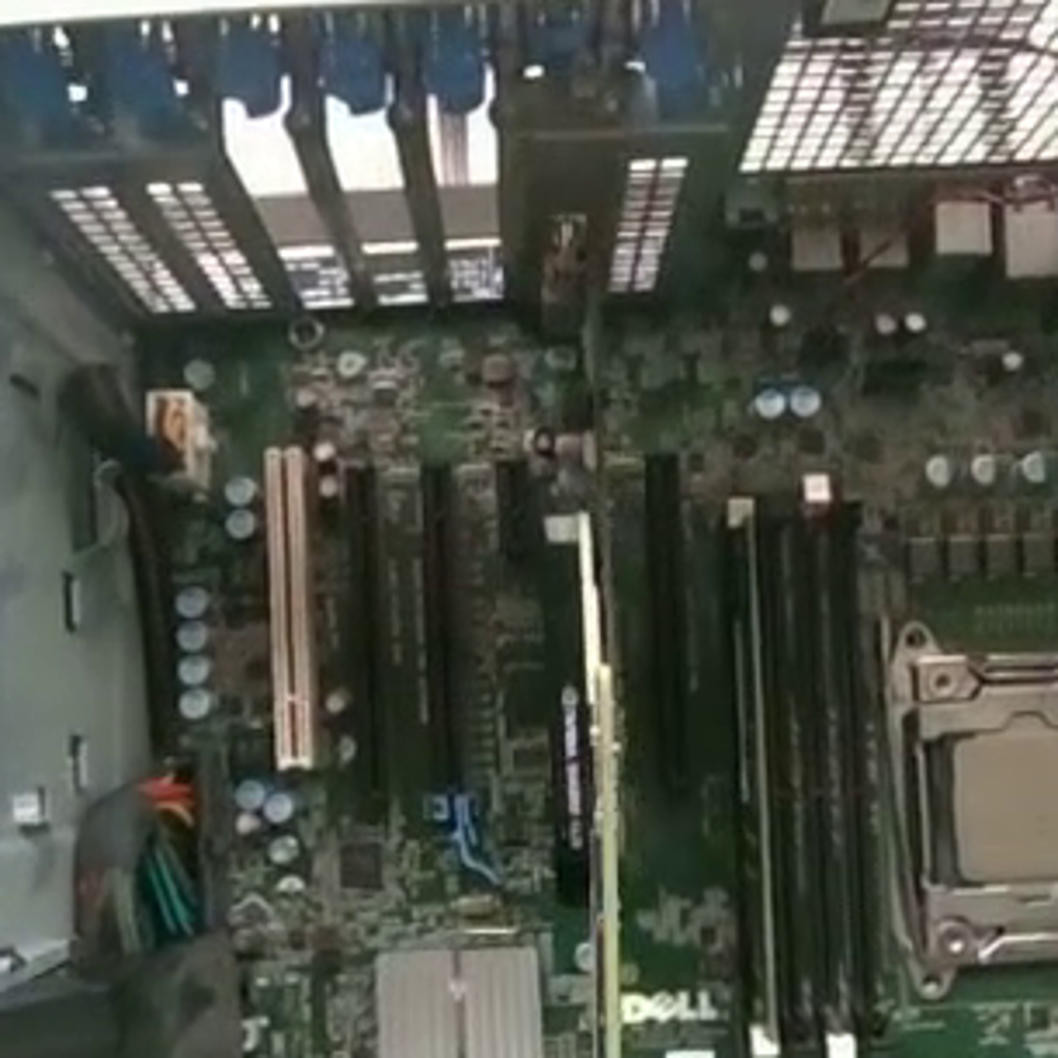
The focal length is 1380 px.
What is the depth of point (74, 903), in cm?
31.0
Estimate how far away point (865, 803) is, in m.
0.376
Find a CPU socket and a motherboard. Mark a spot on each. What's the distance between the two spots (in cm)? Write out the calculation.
CPU socket: at (1025, 754), depth ≈ 37.1 cm
Motherboard: at (931, 563), depth ≈ 37.3 cm
Gap in the image plane ≈ 5.7 cm
Depth gap = 37.3 - 37.1 = 0.2 cm
Distance = sqrt(gap in the image plane^2 + depth gap^2) = sqrt(5.7^2 + 0.2^2) = 5.7 cm
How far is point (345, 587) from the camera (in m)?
0.378
